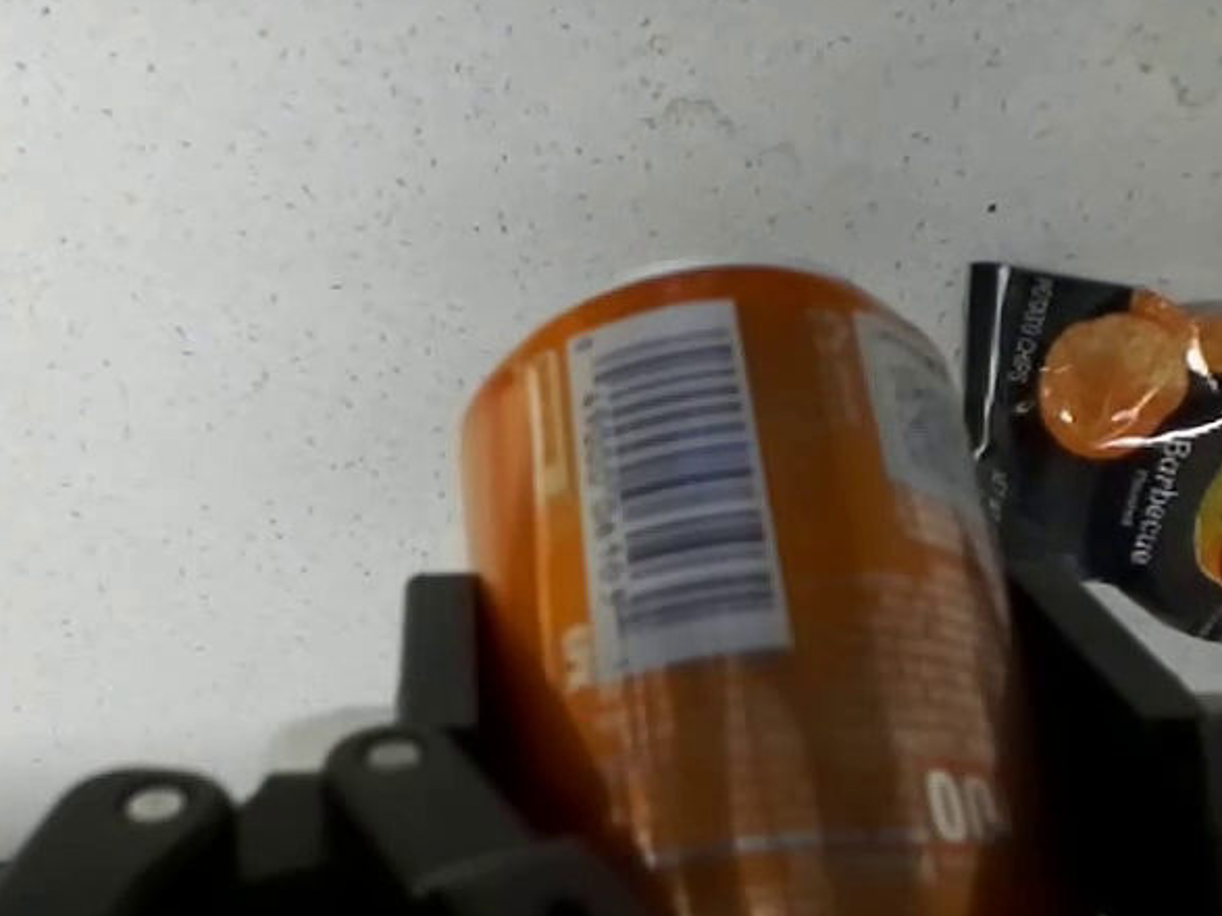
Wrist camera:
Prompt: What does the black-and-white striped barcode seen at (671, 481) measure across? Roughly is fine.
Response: About 2 centimetres

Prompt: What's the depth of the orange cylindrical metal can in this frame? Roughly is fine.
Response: About 13 centimetres

